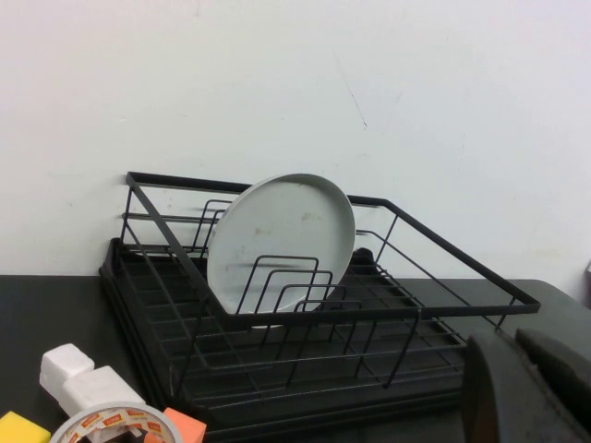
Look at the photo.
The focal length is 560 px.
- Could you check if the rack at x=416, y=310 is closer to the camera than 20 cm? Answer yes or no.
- no
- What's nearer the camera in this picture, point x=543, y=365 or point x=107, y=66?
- Between point x=543, y=365 and point x=107, y=66, the lens is nearest to point x=543, y=365.
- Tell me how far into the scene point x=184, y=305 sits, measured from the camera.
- Relative to the camera, point x=184, y=305 sits at a depth of 65.5 cm.
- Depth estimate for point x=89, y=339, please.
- The z-distance from the camera to point x=89, y=339 is 56.6 cm.
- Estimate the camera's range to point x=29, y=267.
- The distance from the camera to point x=29, y=267 is 65.0 cm.
